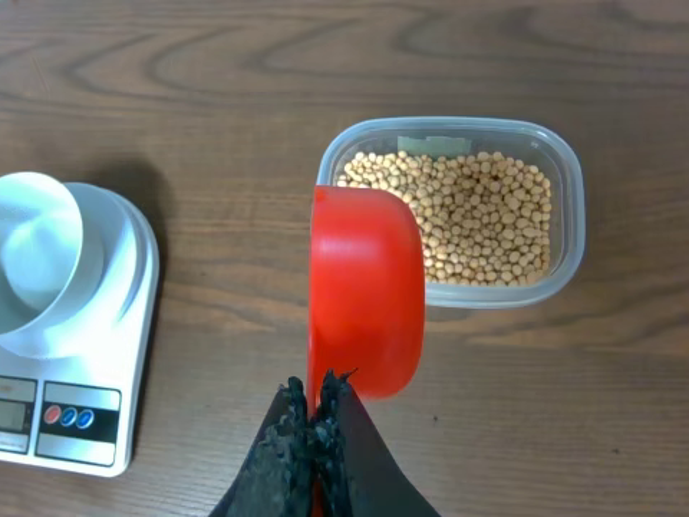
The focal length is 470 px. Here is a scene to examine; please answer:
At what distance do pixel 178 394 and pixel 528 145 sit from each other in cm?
30.3

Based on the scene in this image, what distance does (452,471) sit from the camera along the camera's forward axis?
317 millimetres

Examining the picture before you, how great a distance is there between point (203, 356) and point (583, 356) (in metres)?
0.271

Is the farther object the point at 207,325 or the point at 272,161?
the point at 272,161

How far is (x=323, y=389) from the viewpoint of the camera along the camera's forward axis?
8.7 cm

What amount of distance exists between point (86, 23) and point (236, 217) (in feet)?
0.946

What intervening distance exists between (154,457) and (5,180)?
0.760 feet

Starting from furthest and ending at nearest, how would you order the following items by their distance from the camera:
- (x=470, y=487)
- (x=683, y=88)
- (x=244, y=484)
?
(x=683, y=88) → (x=470, y=487) → (x=244, y=484)

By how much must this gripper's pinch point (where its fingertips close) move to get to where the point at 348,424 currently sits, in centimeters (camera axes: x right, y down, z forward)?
(1.0, -0.8, -2.1)

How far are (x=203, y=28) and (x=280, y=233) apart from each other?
0.233 m

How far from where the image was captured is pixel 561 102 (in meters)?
0.384

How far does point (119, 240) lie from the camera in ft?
1.126

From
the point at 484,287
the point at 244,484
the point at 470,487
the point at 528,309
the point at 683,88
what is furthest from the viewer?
the point at 683,88

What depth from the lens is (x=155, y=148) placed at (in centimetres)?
40.9

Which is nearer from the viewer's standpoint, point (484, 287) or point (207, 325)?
point (484, 287)

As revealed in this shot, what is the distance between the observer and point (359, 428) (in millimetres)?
73

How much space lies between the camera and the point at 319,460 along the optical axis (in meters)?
0.070

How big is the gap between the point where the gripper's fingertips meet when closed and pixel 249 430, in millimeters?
264

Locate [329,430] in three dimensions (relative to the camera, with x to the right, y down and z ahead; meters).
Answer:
(-0.003, 0.028, 0.075)

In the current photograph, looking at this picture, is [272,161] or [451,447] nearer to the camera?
[451,447]

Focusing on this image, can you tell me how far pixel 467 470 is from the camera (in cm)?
31.6

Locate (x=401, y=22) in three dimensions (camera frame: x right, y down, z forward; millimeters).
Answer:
(50, -212, 421)

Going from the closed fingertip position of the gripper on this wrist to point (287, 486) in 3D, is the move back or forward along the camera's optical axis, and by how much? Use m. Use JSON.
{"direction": "back", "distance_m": 0.032}

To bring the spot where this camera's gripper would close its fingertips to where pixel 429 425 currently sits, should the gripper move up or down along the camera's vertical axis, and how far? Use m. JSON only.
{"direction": "down", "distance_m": 0.080}

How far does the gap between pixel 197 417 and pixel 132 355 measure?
0.067 m

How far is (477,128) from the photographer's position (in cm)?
30.5

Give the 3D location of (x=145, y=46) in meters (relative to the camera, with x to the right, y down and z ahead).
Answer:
(-0.198, -0.211, 0.443)
